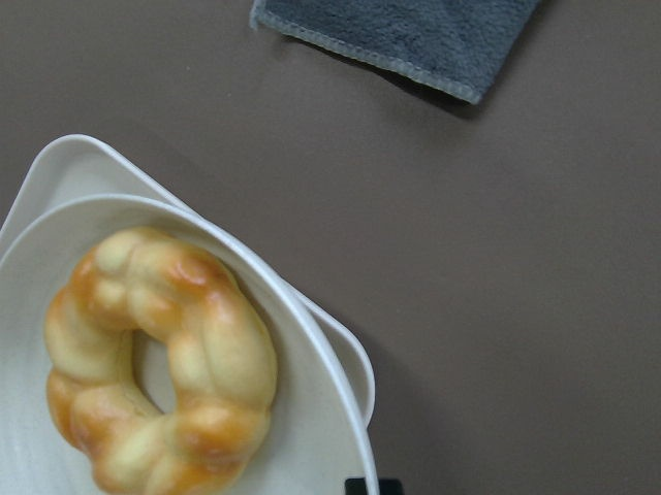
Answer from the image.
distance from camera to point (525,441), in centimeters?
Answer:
Depth: 20.6 centimeters.
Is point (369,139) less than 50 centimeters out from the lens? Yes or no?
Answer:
Yes
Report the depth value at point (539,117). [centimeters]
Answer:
Somewhere near 19.6 centimeters.
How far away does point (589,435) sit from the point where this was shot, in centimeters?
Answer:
That's 19.8 centimeters.
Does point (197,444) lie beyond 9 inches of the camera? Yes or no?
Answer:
No
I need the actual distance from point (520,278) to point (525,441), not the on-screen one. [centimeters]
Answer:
Looks like 7.1 centimeters.
